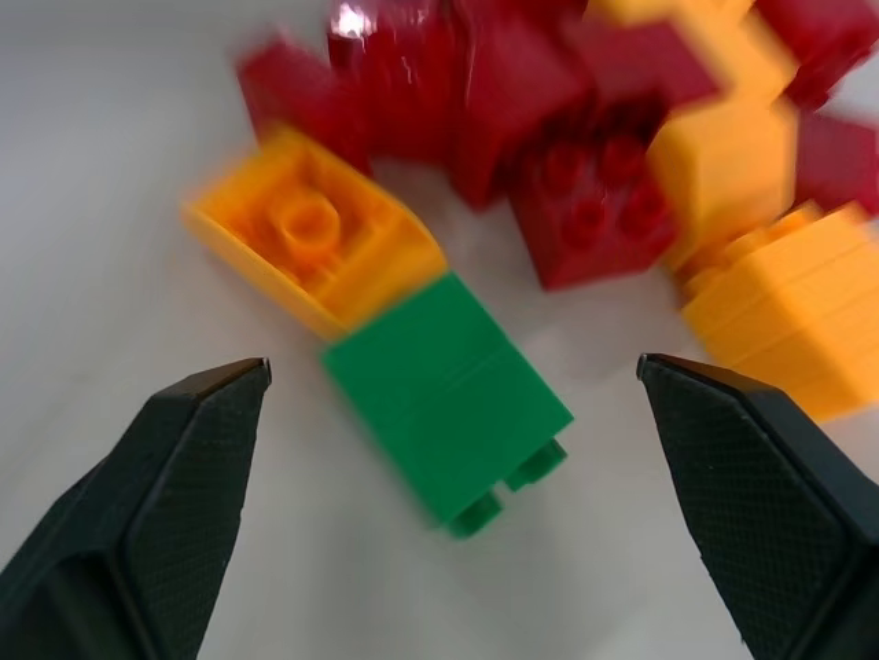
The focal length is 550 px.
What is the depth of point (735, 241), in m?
0.14
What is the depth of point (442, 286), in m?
0.12
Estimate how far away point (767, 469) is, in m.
0.07
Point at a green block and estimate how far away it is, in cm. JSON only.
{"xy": [453, 402], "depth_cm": 11.3}
